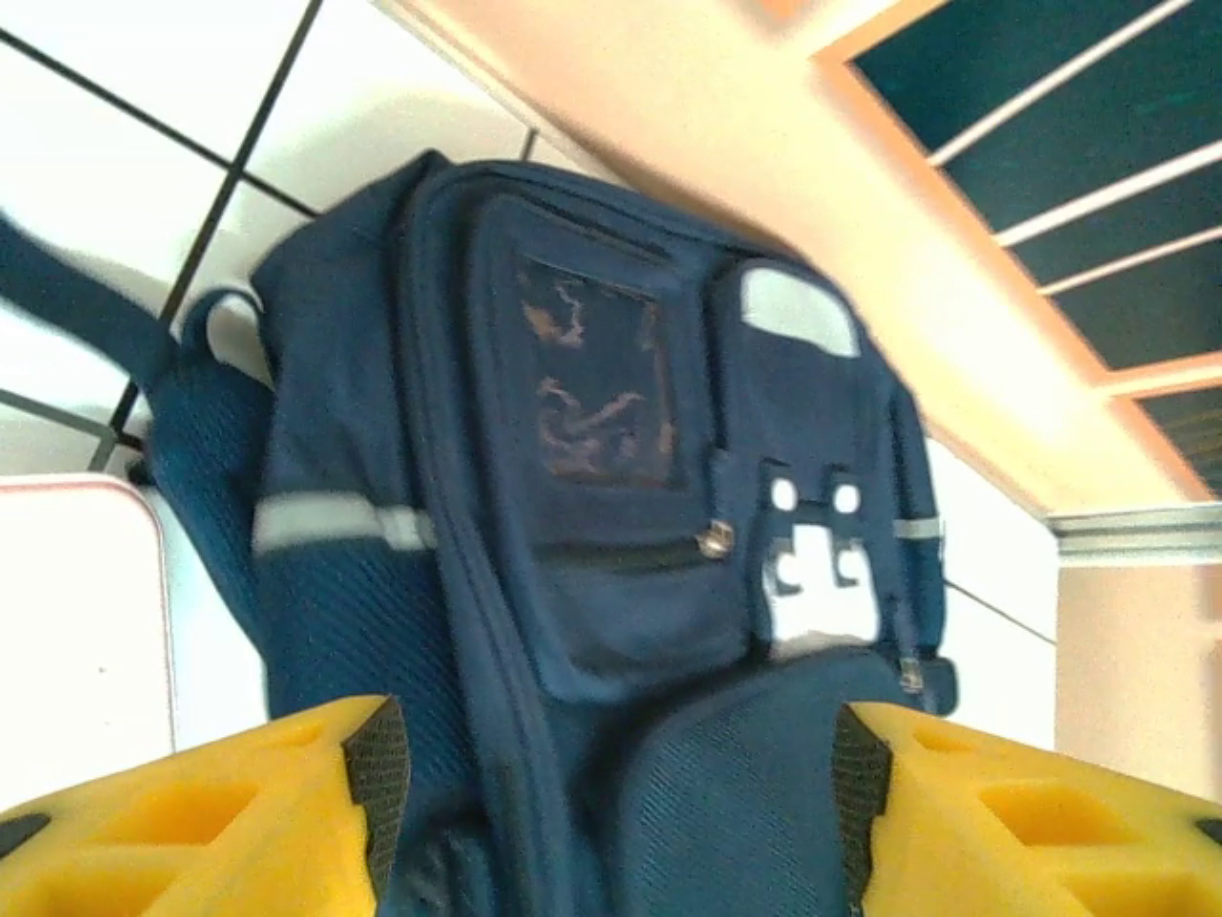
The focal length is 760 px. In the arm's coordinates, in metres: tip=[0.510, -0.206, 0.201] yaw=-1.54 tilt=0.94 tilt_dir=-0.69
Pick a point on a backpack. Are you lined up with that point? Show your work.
Backpack: at (573, 535)
Spot straight below the gripper: (211, 662)
Offset right in the picture ≈ 0.088 m
Offset up in the picture ≈ 0.039 m
Picture right, in the arm's axes = (cos(yaw), sin(yaw)) = (cos(-1.54), sin(-1.54)) = (0.031, -1.000)
Picture up, in the arm's axes = (-sin(yaw), cos(yaw)) = (1.000, 0.031)
Move = offset right × picture right + offset up × picture up = 0.088 × (0.031, -1.000) + 0.039 × (1.000, 0.031) = (0.042, -0.087) m
Goal = tip + move = (0.510, -0.206) + (0.042, -0.087) = (0.552, -0.293) m
Length of the move = √(0.042² + (-0.087)²) = 0.097 m
Lined up (within 0.02 m)? 0.097 ≥ 0.02, so no
